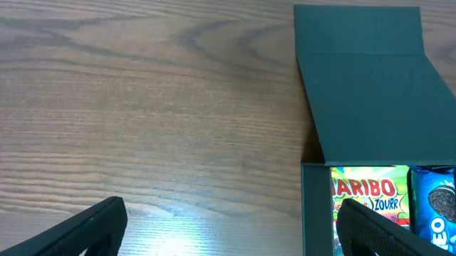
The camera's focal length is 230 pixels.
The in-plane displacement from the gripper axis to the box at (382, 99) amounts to 199 millimetres to the right and 26 millimetres down.
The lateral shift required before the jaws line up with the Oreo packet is 253 millimetres to the right.
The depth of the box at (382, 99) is 300 millimetres.
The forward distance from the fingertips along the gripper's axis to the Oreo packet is 161 millimetres.
